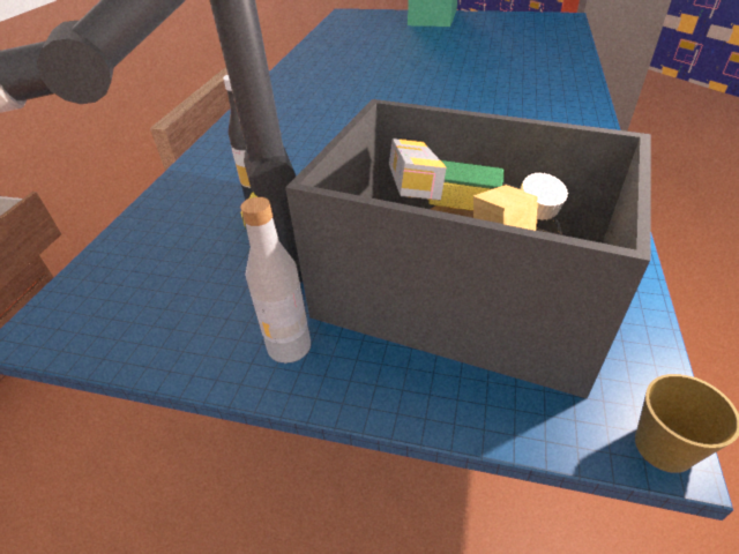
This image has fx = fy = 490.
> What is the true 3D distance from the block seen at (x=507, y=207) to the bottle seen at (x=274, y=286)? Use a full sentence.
From the block seen at (x=507, y=207) to the bottle seen at (x=274, y=286) it is 277 millimeters.
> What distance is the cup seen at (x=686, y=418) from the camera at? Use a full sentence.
The distance between the lens and the cup seen at (x=686, y=418) is 535 millimeters.
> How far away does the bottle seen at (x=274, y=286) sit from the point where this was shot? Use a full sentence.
The bottle seen at (x=274, y=286) has a depth from the camera of 555 millimeters.
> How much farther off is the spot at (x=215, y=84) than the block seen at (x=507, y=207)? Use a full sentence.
The camera's distance to the spot at (x=215, y=84) is greater than its distance to the block seen at (x=507, y=207) by 1862 millimeters.
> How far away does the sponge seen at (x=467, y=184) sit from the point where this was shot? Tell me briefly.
The sponge seen at (x=467, y=184) sits 613 millimeters from the camera.
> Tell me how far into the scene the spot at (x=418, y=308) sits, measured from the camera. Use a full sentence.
Looking through the camera, the spot at (x=418, y=308) is about 602 millimeters away.
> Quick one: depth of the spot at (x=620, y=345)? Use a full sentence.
The distance between the lens and the spot at (x=620, y=345) is 645 millimeters.
